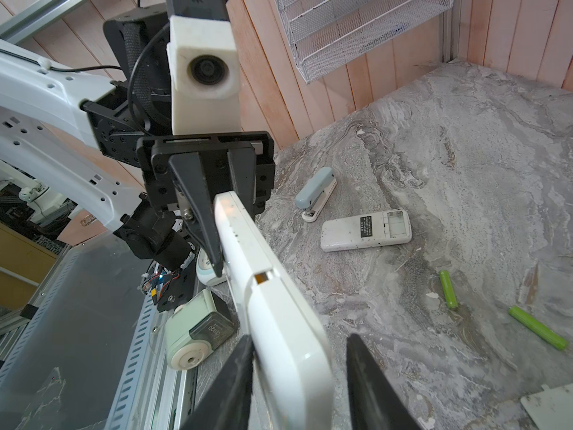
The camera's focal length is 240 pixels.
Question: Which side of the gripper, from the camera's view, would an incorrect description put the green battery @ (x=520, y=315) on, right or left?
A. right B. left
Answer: B

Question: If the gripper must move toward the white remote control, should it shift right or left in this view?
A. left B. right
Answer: B

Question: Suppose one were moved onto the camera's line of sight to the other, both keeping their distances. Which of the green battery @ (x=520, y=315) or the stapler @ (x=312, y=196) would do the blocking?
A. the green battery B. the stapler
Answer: A

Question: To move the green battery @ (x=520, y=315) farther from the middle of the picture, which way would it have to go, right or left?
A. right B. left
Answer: A

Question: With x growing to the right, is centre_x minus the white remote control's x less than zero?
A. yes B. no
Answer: A

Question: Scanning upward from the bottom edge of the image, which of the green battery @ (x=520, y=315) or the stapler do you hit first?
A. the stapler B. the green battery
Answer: B

